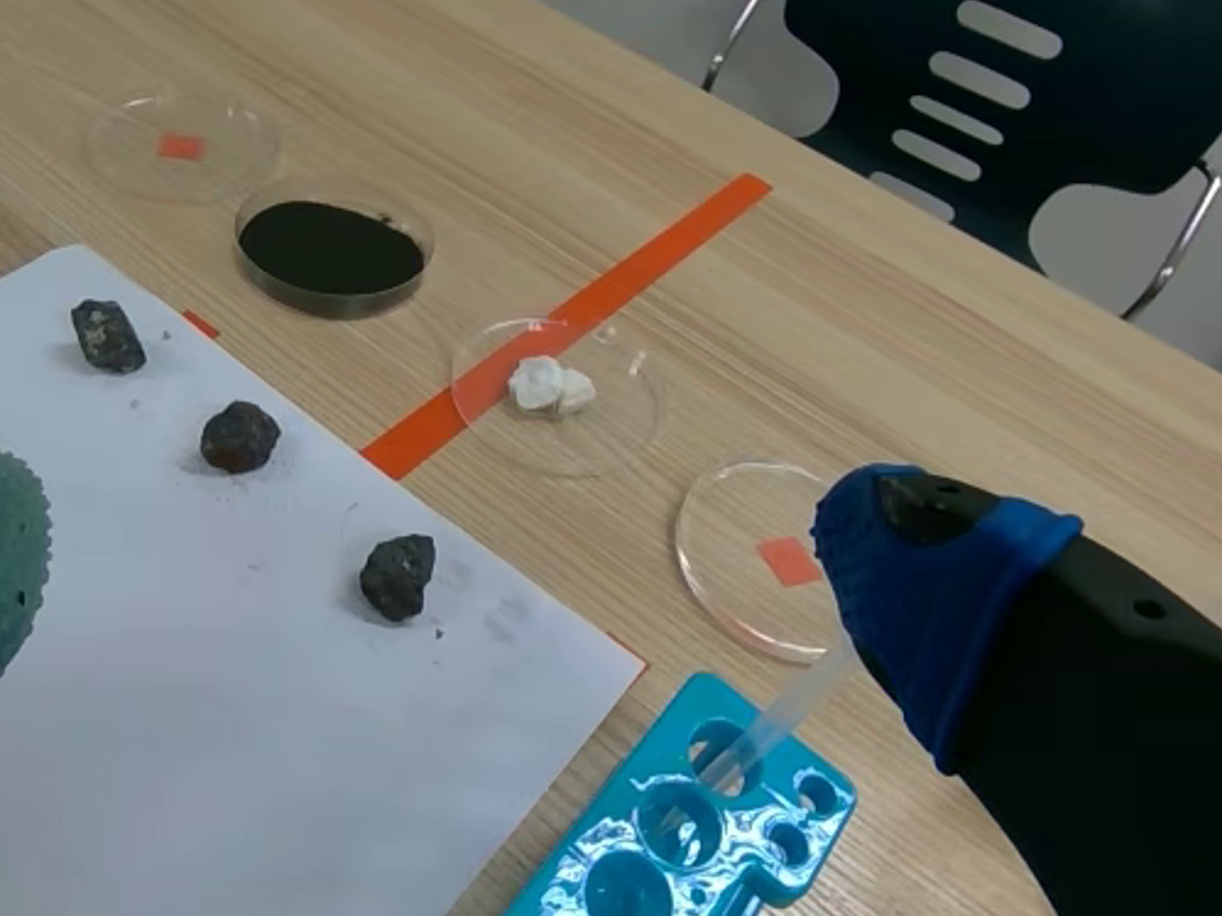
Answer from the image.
Operator: Which object is smaller, the petri dish near (593, 442) or the dark rock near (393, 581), in terms of real physical size?
Robot: dark rock
Operator: with the petri dish near (593, 442) as reference, is the dark rock up or down in the image
Robot: down
Operator: To bring the petri dish near (593, 442) to the white paper near (224, 794), should the robot move it toward the left or the right side of the image?
Robot: left
Operator: Getting the petri dish near (593, 442) to the dark rock means moving it which way on screen, right or left?
Robot: left
